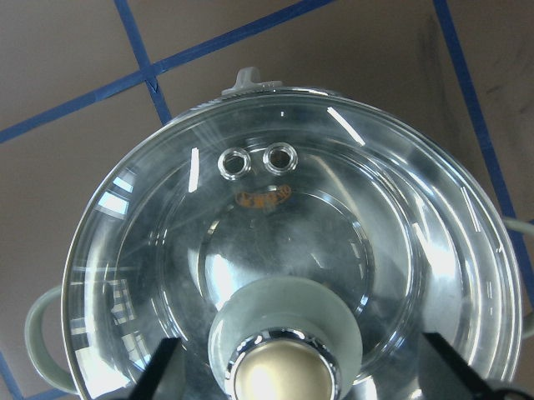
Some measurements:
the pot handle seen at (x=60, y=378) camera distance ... 23.2cm
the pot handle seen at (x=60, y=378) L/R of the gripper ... Left
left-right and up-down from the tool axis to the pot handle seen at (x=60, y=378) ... 13.8cm to the left, then 5.6cm down
